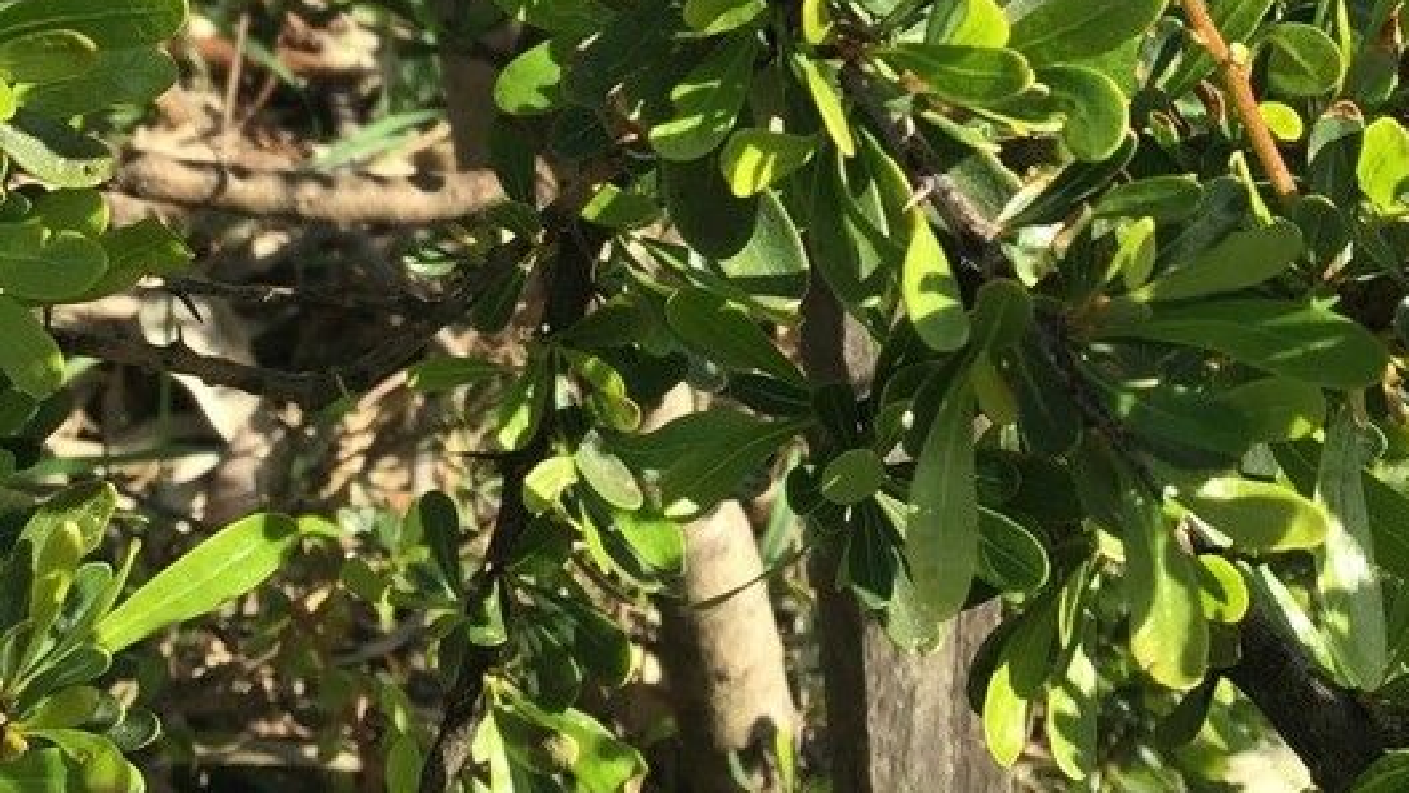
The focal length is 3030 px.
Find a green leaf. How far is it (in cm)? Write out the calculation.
Location: (1348, 559)
Opposite edges: (1340, 409), (1359, 690)
Span in pixels = √((1359 − 1340)² + (690 − 409)²) = 282 px
Real span ≈ 4.4 cm
Distance = focal length × real span / span in pixels = 3030 × 4.4 / 282 = 47.3 cm
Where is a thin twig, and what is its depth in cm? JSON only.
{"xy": [1196, 12], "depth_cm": 51.0}
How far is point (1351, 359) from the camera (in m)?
0.456
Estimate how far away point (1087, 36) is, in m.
0.481
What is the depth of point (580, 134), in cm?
54.8
